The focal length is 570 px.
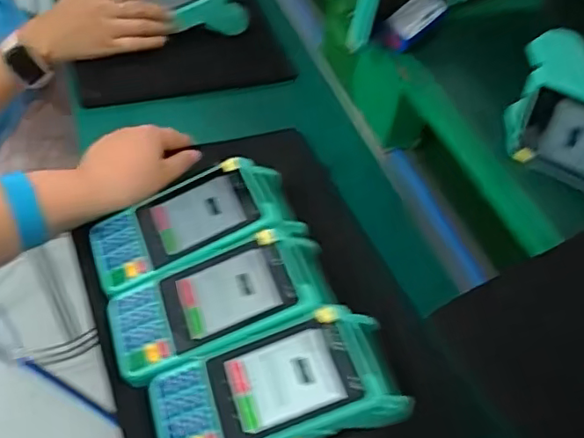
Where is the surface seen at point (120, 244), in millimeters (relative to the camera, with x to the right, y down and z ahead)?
(-142, 21, 464)

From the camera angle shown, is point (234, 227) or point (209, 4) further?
point (209, 4)

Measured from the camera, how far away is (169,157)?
520mm

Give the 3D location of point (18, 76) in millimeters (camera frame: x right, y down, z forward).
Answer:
(-314, -164, 646)

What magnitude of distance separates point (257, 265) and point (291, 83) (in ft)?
1.023

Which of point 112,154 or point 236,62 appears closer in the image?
point 112,154

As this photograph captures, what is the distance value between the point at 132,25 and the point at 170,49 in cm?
5.3

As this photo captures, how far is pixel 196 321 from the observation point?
41.6 centimetres

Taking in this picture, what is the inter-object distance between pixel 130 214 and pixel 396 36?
28.7 centimetres

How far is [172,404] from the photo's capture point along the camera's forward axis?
1.254 ft

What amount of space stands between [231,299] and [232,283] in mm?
14

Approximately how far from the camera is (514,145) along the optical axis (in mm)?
463

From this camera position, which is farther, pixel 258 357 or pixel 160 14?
pixel 160 14

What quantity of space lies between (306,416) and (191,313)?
11.7 cm

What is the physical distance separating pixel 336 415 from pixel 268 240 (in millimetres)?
141

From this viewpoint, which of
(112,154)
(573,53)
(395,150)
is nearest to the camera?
(573,53)

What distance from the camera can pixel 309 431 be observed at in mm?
363

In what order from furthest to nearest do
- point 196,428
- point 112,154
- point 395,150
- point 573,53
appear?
1. point 395,150
2. point 112,154
3. point 573,53
4. point 196,428

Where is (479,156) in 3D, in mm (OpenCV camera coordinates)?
(158, -52, 494)

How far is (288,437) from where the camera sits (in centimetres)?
36.1

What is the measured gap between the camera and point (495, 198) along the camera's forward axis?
0.482 metres

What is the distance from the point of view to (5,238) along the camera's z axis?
16.54 inches

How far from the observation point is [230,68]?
67.2cm
